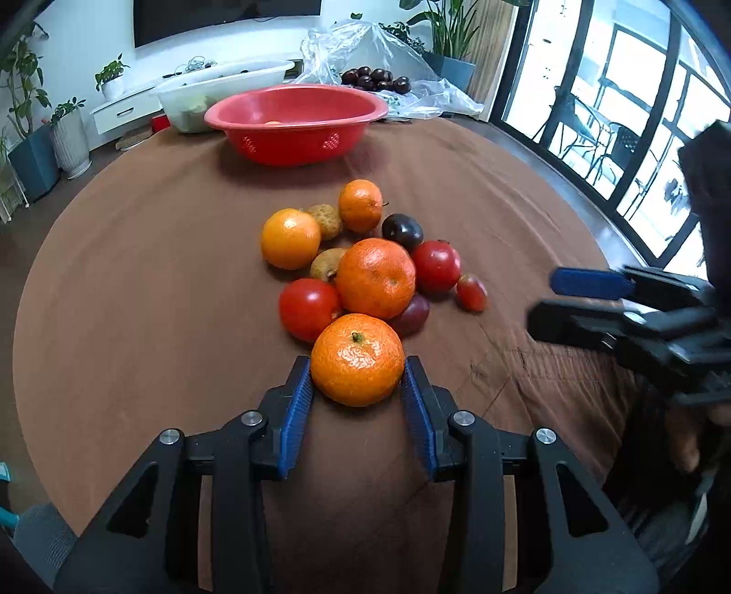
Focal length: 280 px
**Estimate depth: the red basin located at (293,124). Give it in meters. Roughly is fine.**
The camera is 0.19 m from the red basin located at (293,124).

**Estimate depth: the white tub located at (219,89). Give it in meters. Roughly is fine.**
The camera is 0.26 m from the white tub located at (219,89).

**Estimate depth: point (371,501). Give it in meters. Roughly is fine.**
The camera is 0.10 m from point (371,501).

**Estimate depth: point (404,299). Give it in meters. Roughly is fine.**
The camera is 0.13 m from point (404,299).

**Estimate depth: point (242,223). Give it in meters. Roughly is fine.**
The camera is 0.20 m from point (242,223).

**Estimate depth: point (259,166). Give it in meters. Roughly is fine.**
The camera is 0.25 m from point (259,166).

